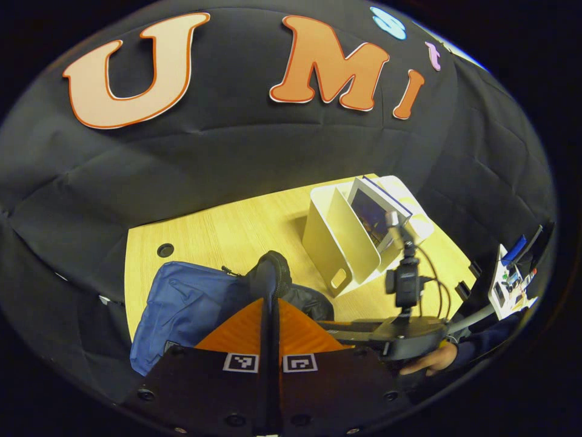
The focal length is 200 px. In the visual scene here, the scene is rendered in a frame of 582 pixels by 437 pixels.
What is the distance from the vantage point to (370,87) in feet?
1.415

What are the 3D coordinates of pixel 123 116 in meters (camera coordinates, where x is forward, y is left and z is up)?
(0.230, 0.333, 0.248)

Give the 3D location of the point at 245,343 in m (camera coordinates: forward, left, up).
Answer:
(0.077, 0.020, -0.072)

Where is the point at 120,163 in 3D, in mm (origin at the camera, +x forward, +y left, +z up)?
(310, 397, 154)

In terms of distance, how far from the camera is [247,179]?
0.586 metres

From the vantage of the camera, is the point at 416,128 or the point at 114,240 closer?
the point at 114,240

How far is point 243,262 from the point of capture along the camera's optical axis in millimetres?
509

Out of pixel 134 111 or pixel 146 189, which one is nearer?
pixel 134 111

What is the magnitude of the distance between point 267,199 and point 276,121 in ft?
1.074

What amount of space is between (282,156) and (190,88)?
35.3 cm

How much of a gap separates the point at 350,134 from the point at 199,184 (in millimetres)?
518

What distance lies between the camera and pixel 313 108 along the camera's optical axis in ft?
1.497

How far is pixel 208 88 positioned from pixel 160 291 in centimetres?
54.6

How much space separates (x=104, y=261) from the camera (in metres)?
0.456

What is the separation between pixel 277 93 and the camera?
0.377m

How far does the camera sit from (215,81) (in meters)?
0.290

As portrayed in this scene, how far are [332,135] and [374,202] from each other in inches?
11.49

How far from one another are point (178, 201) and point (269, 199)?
0.320 metres

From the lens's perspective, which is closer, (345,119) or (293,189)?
(345,119)

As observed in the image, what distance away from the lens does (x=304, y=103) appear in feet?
1.412

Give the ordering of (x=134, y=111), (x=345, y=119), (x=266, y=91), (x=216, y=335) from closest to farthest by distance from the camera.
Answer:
(x=216, y=335) < (x=134, y=111) < (x=266, y=91) < (x=345, y=119)

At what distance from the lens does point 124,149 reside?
11.48 inches

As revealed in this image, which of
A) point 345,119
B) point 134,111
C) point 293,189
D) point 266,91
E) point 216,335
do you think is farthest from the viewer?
point 293,189
